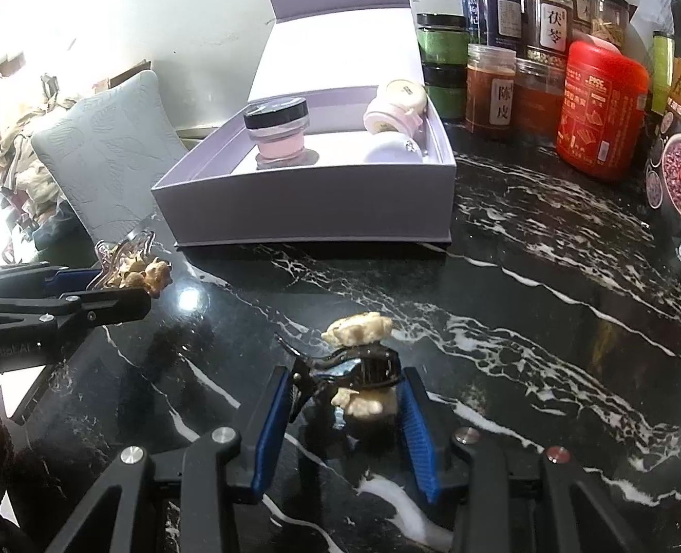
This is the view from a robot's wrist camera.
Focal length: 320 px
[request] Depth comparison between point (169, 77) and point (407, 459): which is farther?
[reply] Point (169, 77).
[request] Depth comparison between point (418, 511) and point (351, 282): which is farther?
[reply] Point (351, 282).
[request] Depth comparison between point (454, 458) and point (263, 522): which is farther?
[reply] Point (263, 522).
